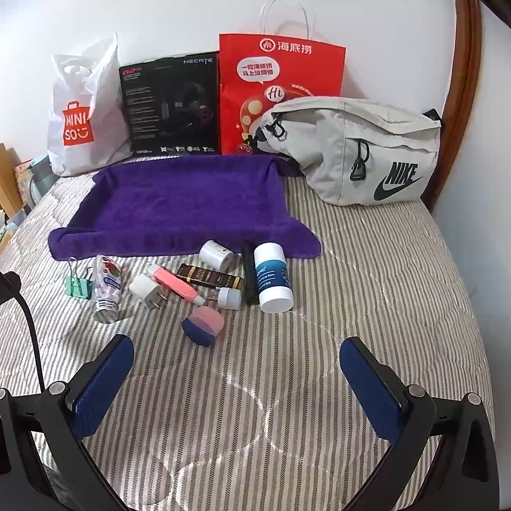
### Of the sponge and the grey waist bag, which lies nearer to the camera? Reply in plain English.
Looking at the sponge and the grey waist bag, the camera sits closer to the sponge.

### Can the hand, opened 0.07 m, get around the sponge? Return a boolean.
true

